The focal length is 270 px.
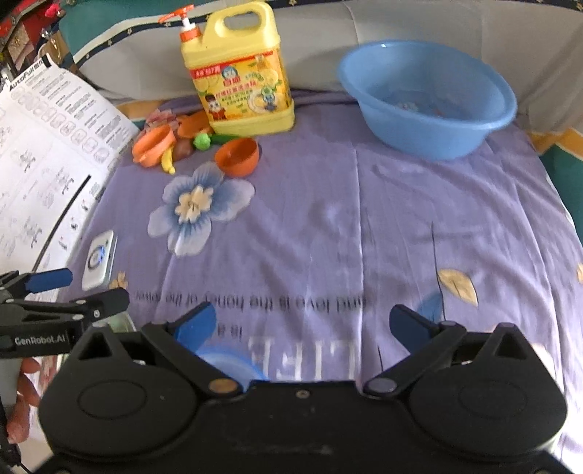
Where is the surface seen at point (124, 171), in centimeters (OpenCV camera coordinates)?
(-36.7, -14.5, 46.1)

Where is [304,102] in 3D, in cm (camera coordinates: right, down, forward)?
(0.5, -25.6, 45.4)

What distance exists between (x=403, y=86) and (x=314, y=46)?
0.18 metres

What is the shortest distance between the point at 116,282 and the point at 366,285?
333 mm

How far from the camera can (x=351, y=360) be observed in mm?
224

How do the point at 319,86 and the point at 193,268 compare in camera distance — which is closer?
the point at 193,268

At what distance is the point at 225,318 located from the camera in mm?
266

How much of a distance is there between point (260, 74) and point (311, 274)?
0.955 ft

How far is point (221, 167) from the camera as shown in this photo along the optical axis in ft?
1.16

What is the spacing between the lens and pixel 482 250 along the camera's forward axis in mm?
254

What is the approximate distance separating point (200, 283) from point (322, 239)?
14.8 centimetres

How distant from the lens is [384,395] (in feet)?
0.17

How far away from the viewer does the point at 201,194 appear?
377mm

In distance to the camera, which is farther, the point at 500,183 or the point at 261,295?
the point at 500,183

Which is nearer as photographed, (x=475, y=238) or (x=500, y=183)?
(x=475, y=238)

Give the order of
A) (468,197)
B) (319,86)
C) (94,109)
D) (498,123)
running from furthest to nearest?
1. (94,109)
2. (319,86)
3. (468,197)
4. (498,123)

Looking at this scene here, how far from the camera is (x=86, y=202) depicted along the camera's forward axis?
0.44 metres

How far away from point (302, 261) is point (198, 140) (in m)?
0.30

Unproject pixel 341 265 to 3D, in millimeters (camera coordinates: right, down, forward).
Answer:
(41, 25, 280)

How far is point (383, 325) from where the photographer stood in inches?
9.31

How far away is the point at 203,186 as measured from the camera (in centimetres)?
38.6

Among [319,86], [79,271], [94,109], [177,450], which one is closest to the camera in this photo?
[177,450]

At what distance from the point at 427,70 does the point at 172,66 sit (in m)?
0.50
